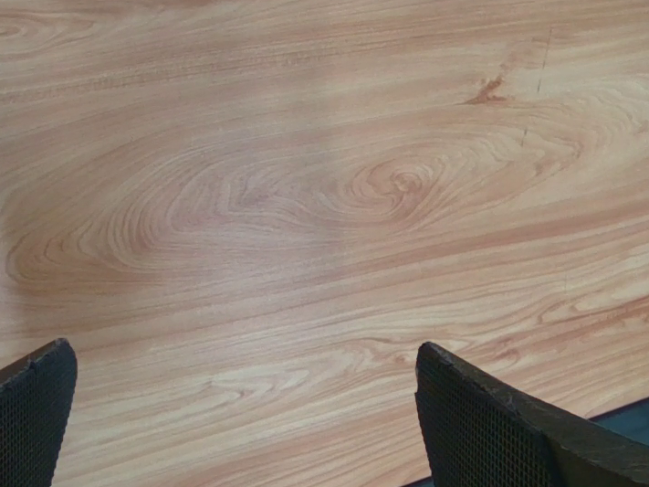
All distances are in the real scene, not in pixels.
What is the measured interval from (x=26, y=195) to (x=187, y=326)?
9.0cm

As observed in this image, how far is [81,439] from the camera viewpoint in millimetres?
251

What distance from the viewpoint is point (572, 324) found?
366 millimetres

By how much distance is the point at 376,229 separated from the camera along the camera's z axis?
30.1 cm

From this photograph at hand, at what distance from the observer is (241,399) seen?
282 mm

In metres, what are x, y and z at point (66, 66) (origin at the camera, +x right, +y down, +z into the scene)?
(-0.104, -0.072, 0.231)

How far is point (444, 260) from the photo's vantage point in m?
0.321

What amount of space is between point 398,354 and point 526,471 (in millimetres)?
225

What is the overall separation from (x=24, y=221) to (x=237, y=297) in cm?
10.0

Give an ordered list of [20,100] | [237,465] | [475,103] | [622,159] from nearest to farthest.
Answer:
[20,100] < [237,465] < [475,103] < [622,159]

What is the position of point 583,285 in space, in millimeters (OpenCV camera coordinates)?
(149, 25, 365)

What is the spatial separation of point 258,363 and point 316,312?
0.123ft

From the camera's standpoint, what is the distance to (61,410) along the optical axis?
128mm

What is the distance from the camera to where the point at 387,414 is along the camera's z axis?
0.319m

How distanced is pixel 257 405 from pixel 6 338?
121 millimetres

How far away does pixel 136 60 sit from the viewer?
24.2cm

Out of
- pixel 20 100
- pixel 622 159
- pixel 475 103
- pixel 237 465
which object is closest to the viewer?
pixel 20 100

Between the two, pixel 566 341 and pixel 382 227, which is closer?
pixel 382 227

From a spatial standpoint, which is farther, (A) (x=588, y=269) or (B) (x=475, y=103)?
(A) (x=588, y=269)

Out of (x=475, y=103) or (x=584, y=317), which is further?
(x=584, y=317)

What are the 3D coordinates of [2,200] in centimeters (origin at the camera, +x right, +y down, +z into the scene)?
(-13.0, -1.8, 22.6)

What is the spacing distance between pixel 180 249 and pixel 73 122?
7.0 centimetres

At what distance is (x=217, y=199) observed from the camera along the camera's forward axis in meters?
0.265
